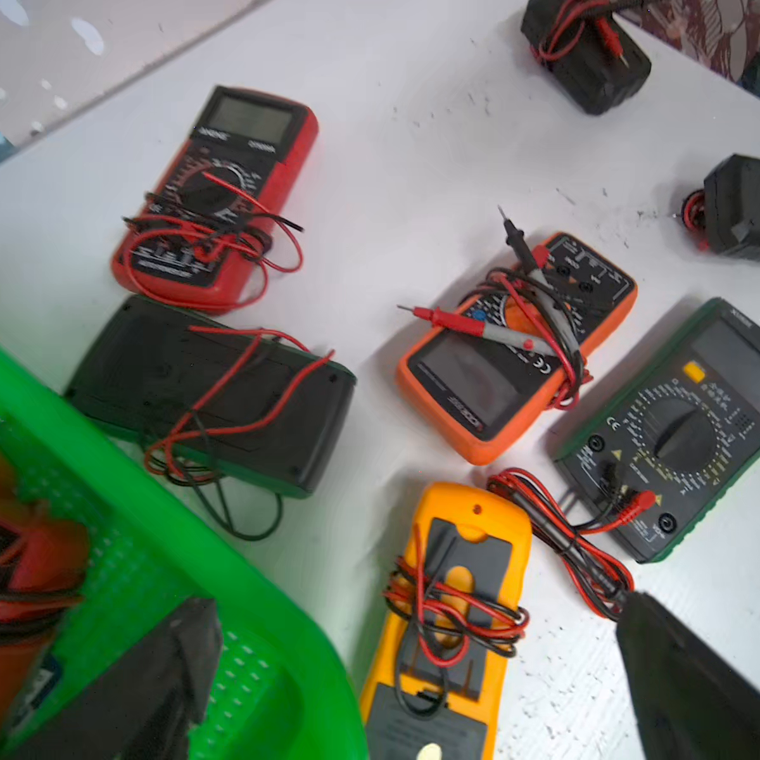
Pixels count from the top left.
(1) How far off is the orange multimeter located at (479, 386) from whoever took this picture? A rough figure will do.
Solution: Around 25 centimeters.
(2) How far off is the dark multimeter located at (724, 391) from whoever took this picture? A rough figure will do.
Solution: Around 27 centimeters.
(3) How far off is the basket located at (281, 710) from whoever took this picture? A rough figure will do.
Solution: Around 23 centimeters.
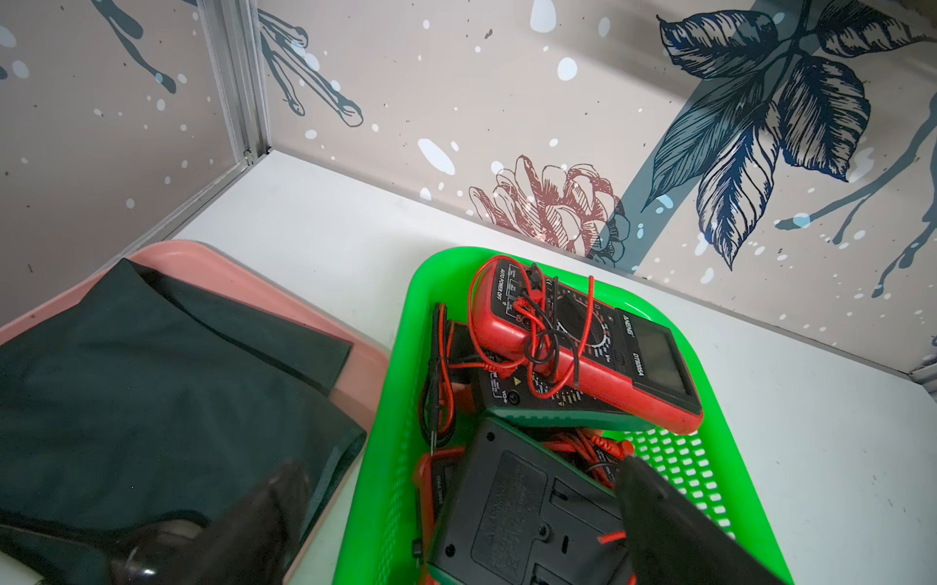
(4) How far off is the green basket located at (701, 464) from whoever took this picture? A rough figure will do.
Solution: Around 26 centimeters.
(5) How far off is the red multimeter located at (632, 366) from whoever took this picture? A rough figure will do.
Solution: Around 25 centimeters.
